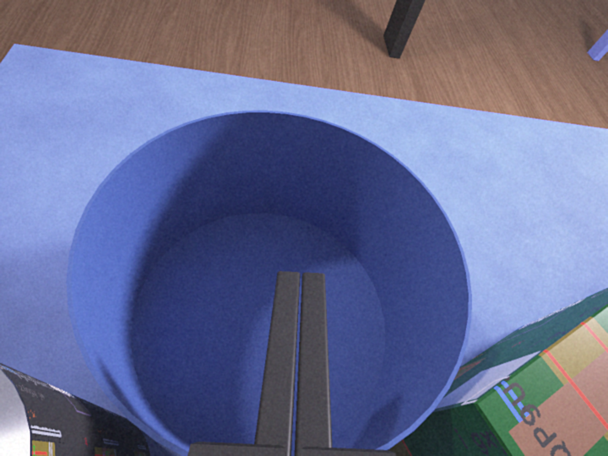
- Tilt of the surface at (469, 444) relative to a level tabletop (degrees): 90
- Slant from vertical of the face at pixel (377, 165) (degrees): 0
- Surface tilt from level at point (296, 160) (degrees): 90
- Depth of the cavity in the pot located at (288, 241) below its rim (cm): 8.7
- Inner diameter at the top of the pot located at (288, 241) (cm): 15.1
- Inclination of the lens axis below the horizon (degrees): 55
